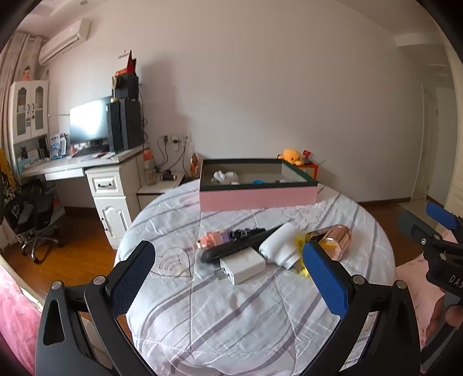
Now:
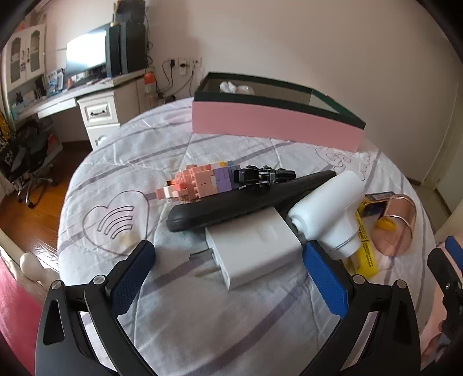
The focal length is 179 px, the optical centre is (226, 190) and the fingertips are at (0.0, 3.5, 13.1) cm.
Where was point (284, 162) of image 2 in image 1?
[259, 223]
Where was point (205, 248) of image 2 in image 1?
[220, 268]
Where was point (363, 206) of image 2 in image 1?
[309, 237]
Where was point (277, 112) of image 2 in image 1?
[254, 192]
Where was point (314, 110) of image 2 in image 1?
[279, 185]
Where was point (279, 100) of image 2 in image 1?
[255, 184]
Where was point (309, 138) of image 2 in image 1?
[277, 203]
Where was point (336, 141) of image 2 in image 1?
[298, 200]
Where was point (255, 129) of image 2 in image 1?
[240, 205]
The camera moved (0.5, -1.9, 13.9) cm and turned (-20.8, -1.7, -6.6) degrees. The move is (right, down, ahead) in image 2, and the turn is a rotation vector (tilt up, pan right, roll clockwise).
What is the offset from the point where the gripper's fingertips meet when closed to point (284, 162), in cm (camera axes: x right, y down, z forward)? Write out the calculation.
In image 1: (259, 223)
Lens distortion: too large to triangulate
Depth: about 19.7 cm
Right of the camera: about 6.6 cm
Down from the camera: about -3.1 cm
Offset = (right, down, depth) - fingertips = (6.6, -3.1, 19.7) - (0.0, 3.5, 13.1) = (6.6, -6.6, 6.6) cm
Between the fingers? no
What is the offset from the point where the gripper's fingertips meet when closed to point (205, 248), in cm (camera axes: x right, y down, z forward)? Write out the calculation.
In image 1: (220, 268)
Lens distortion: too large to triangulate
Depth: about 11.3 cm
Right of the camera: about -1.4 cm
Down from the camera: about 3.9 cm
Offset = (right, down, depth) - fingertips = (-1.4, 3.9, 11.3) - (0.0, 3.5, 13.1) = (-1.4, 0.4, -1.8) cm
Between the fingers? yes
